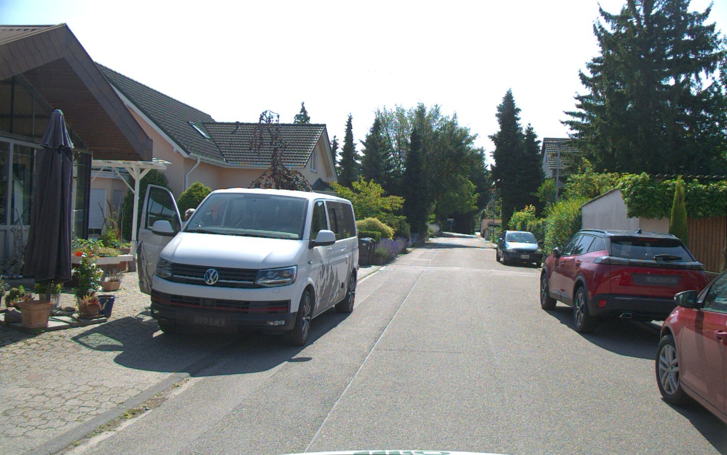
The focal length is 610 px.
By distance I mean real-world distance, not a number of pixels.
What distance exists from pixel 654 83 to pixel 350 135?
21311 mm

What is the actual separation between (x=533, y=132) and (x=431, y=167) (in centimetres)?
938

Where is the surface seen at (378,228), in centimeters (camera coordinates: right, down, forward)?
(39, 21, 2797)

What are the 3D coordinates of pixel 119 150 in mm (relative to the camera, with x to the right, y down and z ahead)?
(-5939, -1664, 14530)

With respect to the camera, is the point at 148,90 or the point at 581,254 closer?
the point at 581,254

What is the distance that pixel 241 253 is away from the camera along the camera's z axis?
279 inches

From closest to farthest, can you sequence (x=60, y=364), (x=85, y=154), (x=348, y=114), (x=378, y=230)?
(x=60, y=364)
(x=85, y=154)
(x=378, y=230)
(x=348, y=114)

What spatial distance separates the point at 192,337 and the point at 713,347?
555 cm

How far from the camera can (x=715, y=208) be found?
13.4 m

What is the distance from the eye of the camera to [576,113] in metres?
49.6

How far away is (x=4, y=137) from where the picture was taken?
11.8m

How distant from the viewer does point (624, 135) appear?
38.0 metres

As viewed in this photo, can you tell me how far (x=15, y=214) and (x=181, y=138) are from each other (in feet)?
50.2

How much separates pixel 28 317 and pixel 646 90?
38.9 m

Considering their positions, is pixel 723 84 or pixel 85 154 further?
pixel 723 84

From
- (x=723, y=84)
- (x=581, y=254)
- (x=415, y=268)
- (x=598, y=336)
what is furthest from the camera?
(x=723, y=84)

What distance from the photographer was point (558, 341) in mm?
8042

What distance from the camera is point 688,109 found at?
38.3 metres

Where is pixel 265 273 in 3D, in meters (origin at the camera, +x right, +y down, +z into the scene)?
(-1.20, 0.55, 7.04)

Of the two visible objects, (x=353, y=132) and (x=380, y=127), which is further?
(x=380, y=127)

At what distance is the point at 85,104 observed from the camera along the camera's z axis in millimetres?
13139

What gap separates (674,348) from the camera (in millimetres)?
5646

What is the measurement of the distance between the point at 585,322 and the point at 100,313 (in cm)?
691
